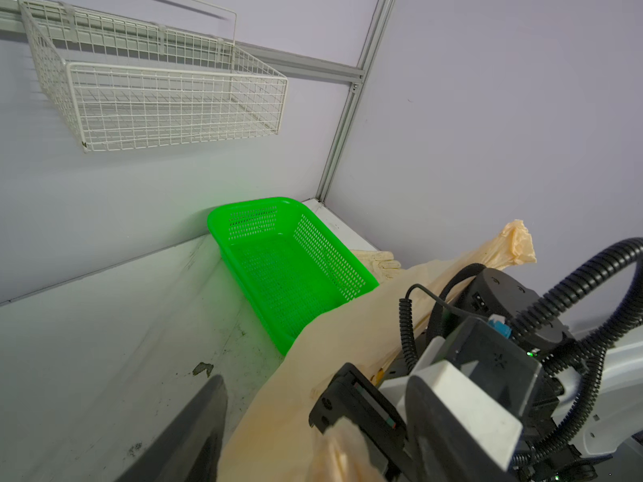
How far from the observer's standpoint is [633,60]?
0.48 m

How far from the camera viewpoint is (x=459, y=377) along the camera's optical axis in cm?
10.0

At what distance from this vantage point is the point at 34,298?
449 mm

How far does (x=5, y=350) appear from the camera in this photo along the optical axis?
1.273 feet

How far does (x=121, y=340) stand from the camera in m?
0.45

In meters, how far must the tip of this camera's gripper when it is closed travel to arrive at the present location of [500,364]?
0.07

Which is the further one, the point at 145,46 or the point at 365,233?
the point at 365,233

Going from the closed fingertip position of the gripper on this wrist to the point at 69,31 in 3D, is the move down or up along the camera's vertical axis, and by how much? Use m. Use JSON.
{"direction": "up", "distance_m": 0.282}

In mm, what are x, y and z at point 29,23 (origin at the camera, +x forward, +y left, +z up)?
(278, 306, 214)

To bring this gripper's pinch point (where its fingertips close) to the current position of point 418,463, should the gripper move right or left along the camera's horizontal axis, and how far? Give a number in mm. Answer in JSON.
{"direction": "right", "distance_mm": 32}

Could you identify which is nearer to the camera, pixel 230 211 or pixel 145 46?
pixel 145 46

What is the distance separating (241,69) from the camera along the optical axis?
48.6 centimetres

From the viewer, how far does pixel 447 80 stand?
0.67 m

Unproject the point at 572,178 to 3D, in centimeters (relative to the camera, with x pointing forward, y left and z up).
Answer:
(57.9, -53.3, 12.4)

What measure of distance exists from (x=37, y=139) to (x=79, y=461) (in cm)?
39.8

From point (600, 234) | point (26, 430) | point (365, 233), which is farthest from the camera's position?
point (365, 233)

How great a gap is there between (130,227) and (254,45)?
410 mm

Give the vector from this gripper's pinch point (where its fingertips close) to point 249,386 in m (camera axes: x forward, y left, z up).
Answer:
(0.364, 0.119, -0.179)

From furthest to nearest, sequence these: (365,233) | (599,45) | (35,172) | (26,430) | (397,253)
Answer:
(365,233) → (397,253) → (599,45) → (35,172) → (26,430)

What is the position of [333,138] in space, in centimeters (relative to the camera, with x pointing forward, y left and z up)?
(89.0, -3.9, 31.5)

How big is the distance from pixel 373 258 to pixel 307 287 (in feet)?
0.82

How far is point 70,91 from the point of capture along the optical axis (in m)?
0.23

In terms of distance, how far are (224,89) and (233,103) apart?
0.03 metres

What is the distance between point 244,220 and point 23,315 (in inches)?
15.96

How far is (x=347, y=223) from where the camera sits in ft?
3.22

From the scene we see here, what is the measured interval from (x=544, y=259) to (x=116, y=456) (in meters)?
0.88

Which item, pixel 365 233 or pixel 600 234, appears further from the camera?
pixel 365 233
